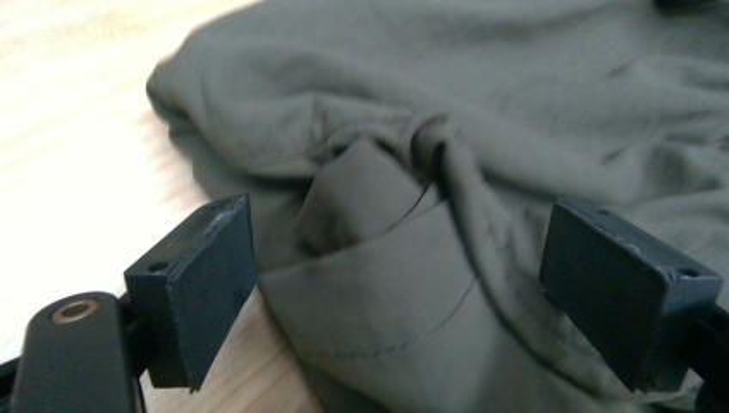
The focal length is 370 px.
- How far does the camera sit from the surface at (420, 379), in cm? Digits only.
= 9.1
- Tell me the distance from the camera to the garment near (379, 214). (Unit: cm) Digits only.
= 10.2
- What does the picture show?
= A crumpled dark grey-green cloth lies on a light wooden surface, with two black gripper fingers in front of it.
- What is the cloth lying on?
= A light wooden surface
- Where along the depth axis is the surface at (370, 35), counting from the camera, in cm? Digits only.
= 14.9
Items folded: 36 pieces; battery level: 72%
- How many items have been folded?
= 36 pieces have been folded.
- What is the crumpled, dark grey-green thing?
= A piece of fabric, possibly a garment
